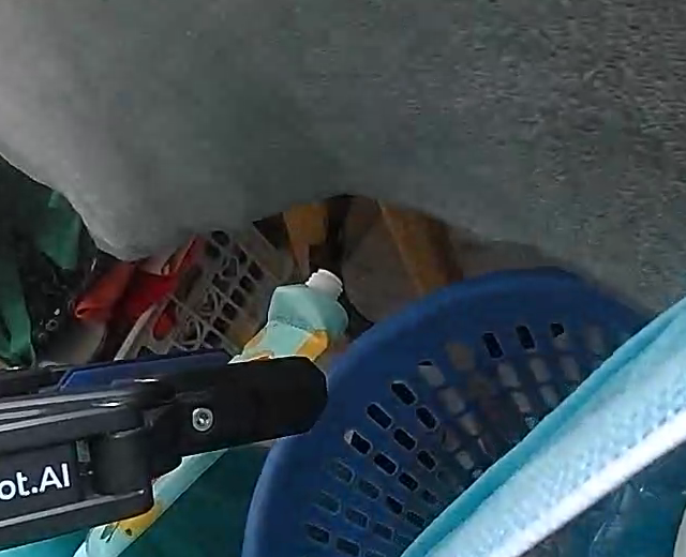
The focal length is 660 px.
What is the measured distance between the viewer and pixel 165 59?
217 mm

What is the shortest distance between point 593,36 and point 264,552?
25.1cm

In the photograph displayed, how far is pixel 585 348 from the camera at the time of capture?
0.309 metres

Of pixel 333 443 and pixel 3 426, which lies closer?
pixel 3 426

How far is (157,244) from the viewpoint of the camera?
1.225 feet

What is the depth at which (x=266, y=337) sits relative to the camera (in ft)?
0.626

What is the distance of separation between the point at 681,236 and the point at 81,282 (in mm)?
586

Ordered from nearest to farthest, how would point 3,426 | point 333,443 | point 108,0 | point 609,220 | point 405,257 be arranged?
point 3,426
point 609,220
point 108,0
point 333,443
point 405,257

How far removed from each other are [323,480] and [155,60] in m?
0.214

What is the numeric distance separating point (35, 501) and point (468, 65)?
129mm

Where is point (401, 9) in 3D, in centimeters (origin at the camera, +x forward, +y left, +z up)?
(14.3, -1.3, 6.3)

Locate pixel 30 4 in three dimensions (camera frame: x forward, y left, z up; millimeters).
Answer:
(205, 110, 104)

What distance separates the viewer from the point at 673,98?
0.115 m

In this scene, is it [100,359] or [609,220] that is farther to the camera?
[100,359]

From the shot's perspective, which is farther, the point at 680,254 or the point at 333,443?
the point at 333,443

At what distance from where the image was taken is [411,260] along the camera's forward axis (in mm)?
453

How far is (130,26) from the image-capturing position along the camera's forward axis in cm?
20.3

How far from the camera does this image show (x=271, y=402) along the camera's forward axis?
14.5 centimetres

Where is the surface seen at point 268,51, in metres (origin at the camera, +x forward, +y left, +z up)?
(0.192, 0.023, 0.070)

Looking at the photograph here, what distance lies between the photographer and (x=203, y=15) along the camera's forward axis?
18.5 cm

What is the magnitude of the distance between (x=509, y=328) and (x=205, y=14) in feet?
0.685

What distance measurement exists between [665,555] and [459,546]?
234 millimetres

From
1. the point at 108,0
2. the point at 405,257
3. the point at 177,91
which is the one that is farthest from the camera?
the point at 405,257
